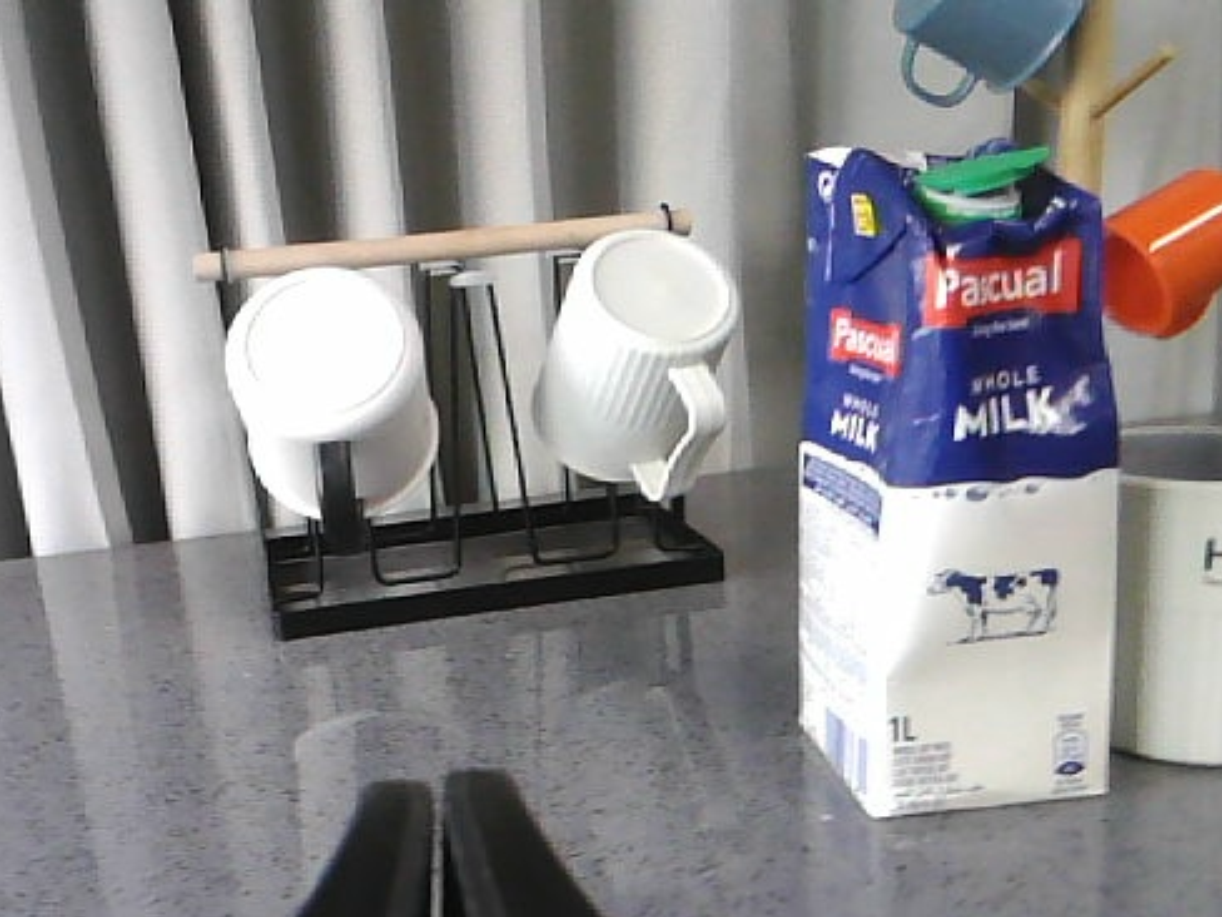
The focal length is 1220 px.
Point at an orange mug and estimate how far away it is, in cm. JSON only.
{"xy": [1198, 231], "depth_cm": 65.4}
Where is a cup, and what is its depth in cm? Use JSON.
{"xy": [1193, 532], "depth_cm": 37.8}
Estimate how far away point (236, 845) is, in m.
0.406
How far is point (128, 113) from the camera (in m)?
0.678
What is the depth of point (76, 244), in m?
0.723
